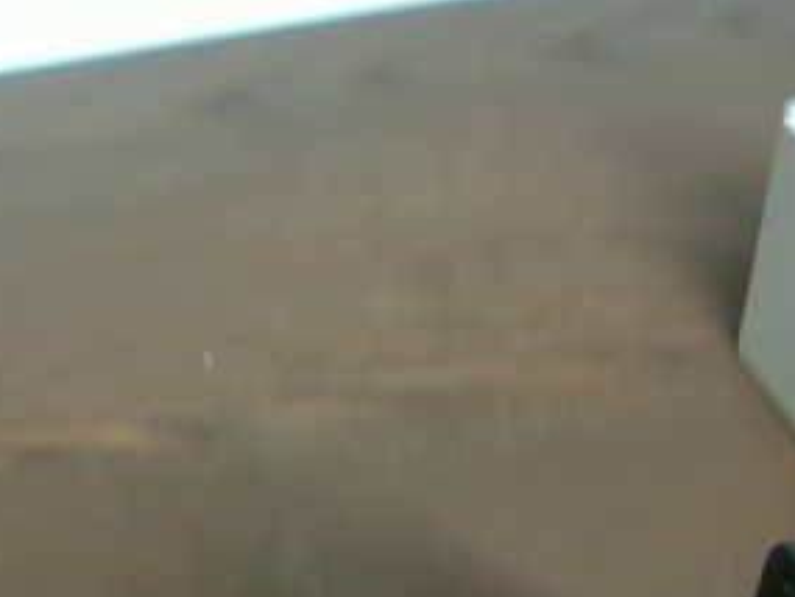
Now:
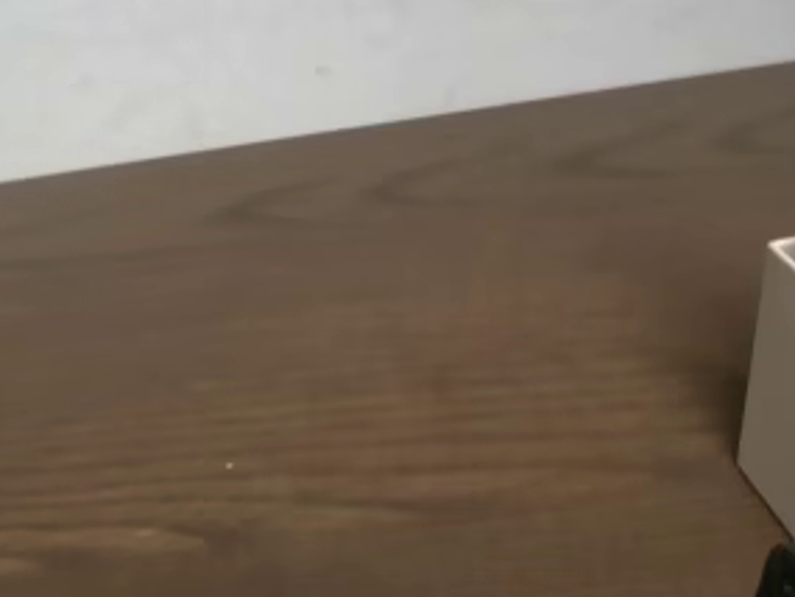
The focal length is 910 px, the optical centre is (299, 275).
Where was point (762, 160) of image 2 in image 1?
[768, 41]
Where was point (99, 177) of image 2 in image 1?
[72, 68]
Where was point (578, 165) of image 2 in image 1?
[575, 49]
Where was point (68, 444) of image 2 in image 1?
[42, 342]
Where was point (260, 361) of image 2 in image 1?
[241, 254]
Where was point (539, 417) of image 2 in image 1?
[532, 307]
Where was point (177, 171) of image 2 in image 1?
[153, 61]
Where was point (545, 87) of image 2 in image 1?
out of view
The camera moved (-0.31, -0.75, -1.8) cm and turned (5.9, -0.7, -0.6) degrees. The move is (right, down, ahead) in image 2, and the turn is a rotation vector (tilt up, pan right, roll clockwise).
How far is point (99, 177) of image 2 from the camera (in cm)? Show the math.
In image 1: (72, 68)
Lens distortion: small
Corrected for the turn = (72, 68) rotated by (-5.9, 0.7, 0.6) degrees = (89, 163)
Disparity in y = 163 − 177 = -14 px
Pixels from centre = 163 − 275 = -112 px
Depth = (focal length × move down − pixels from centre × move ahead) ÷ disparity = (910 × (-0.75) − (-112) × (-1.8)) ÷ (-14) = (-682.5 − 201.6) ÷ (-14) = -884.1 ÷ (-14) = 63.1 cm
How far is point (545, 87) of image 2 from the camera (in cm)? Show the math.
In image 1: out of view, so can't triangulate
Depth ≈ 61.2 cm
